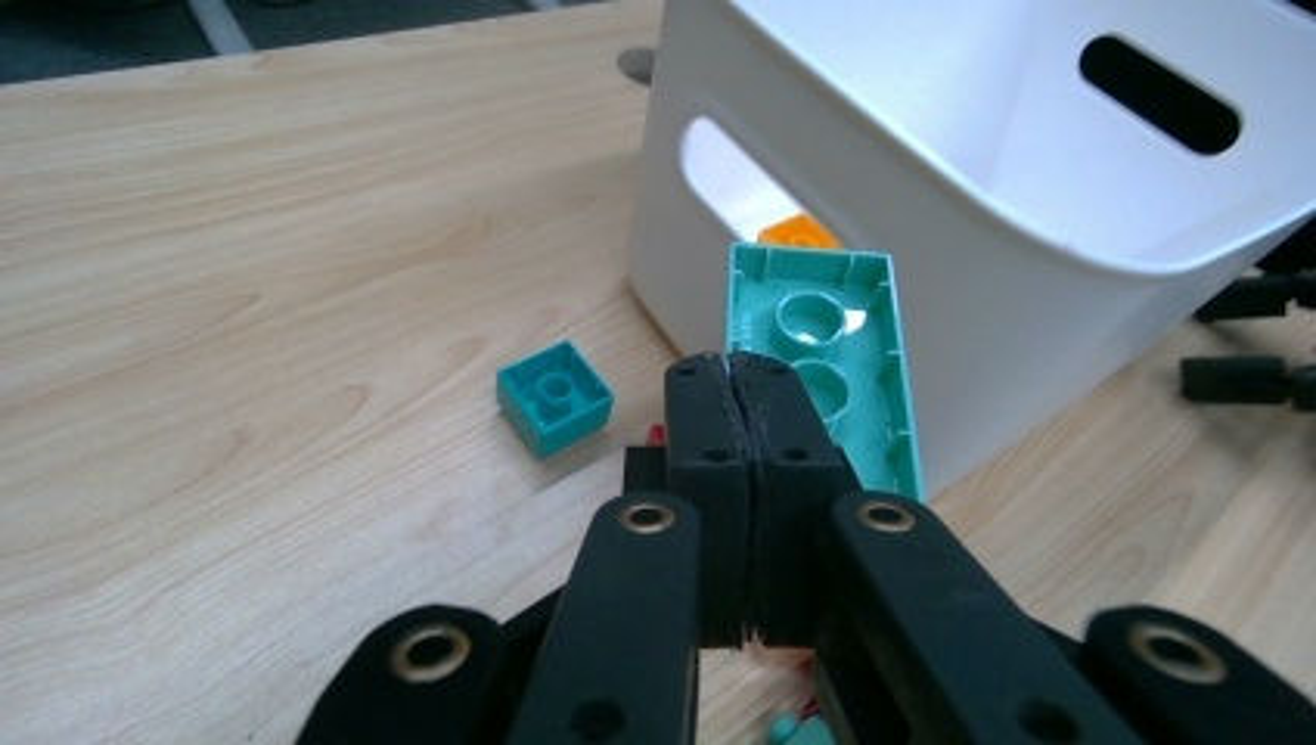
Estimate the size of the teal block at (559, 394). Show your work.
Real span: about 3.5 cm
Edge pixels: (510, 419), (596, 376)
Apparent span = sqrt((596 - 510)^2 + (419 - 376)^2) = 96 px
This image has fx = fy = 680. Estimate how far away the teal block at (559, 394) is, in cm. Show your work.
Depth = focal length * real span / apparent span = 680 * 3.5 / 96 = 24.8 cm
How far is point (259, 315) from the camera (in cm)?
26.6
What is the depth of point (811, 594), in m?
0.079
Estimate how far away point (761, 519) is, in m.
0.078
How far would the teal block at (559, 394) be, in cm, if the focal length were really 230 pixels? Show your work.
Depth = focal length * real span / apparent span = 230 * 3.5 / 96 = 8.4 cm
